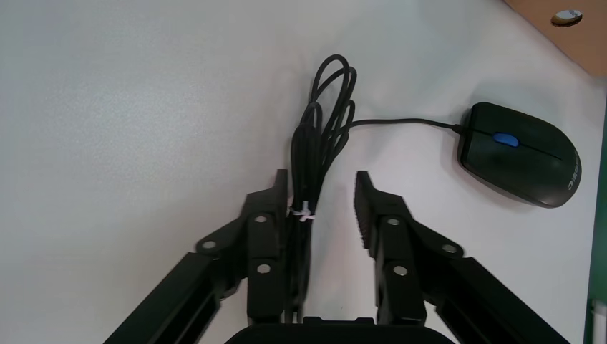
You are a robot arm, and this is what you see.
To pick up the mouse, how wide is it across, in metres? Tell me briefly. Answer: Somewhere near 0.057m.
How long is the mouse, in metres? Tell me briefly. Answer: It's about 0.094m long.
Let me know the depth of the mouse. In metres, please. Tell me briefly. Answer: Its depth is about 0.217m.
